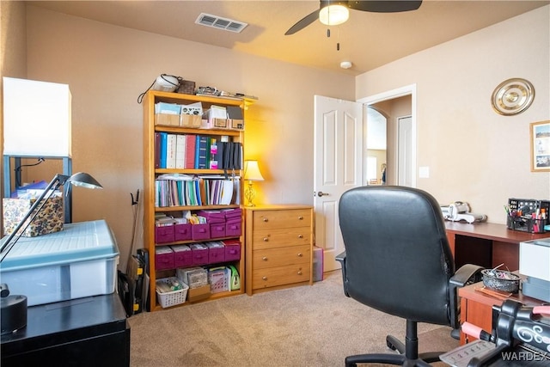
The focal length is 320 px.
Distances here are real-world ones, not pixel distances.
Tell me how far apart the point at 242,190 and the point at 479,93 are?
7.86ft

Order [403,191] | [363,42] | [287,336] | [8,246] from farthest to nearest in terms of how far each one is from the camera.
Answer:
[363,42] → [287,336] → [403,191] → [8,246]

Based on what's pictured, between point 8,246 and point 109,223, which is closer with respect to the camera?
point 8,246

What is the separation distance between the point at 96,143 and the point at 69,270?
2.14 m

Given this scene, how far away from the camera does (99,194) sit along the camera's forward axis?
2.79 meters

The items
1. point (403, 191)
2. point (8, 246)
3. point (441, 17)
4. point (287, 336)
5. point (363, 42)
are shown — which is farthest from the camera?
point (363, 42)

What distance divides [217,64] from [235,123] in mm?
791

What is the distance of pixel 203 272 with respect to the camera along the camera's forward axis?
9.58 ft

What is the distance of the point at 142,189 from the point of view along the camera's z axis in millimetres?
2969

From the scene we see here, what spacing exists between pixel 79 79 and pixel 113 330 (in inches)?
102

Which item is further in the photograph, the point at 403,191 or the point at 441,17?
the point at 441,17

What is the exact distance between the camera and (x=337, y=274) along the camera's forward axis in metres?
3.74

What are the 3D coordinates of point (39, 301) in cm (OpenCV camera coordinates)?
(-69, 35, 92)

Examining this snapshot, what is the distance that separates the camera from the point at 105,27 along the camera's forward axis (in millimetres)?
2799

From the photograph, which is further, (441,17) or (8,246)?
(441,17)

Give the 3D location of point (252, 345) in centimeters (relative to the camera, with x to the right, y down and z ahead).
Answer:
(-15, 108, 210)

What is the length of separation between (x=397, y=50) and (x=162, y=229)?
9.70 ft

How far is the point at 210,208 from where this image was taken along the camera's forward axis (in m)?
3.02

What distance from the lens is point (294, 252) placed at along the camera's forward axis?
127 inches

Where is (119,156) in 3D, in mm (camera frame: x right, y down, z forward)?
(-1419, -242, 2869)

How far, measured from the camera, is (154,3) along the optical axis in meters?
2.45

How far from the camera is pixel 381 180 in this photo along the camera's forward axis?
7.08 meters

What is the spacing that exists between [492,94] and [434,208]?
7.04 ft
